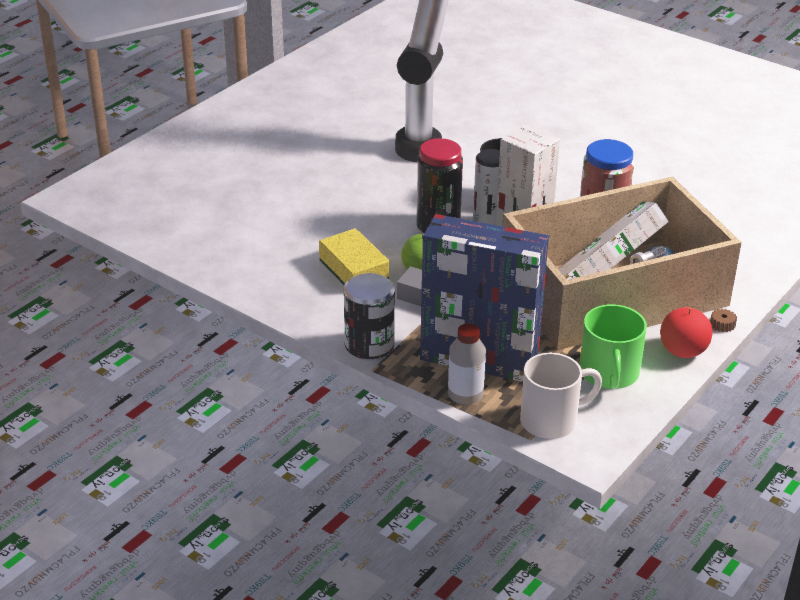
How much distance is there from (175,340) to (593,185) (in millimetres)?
1198

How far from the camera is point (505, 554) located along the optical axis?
8.615 ft

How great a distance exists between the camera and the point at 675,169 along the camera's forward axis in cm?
250.7

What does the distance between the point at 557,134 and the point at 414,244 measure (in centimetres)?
52.3

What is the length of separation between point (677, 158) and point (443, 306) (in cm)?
74.2

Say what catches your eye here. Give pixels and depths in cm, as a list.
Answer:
- bolt (648,255): 214.9 cm
- gear (723,320): 212.9 cm

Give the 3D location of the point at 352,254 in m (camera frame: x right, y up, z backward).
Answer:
(-0.075, 0.072, -2.219)

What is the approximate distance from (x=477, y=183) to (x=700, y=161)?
1.572 feet

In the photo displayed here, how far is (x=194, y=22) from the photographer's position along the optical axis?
3.395 m

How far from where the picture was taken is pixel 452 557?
261.9 cm

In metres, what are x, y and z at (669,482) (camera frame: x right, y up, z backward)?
(0.533, -0.361, -2.782)

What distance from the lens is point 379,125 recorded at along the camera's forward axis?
2.622m

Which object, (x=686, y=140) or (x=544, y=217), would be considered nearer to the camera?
(x=544, y=217)

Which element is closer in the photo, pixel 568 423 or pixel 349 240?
pixel 568 423

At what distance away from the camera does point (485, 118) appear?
2.646 m

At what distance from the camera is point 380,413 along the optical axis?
2938 millimetres

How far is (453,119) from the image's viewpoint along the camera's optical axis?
2.642m

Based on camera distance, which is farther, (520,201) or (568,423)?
(520,201)
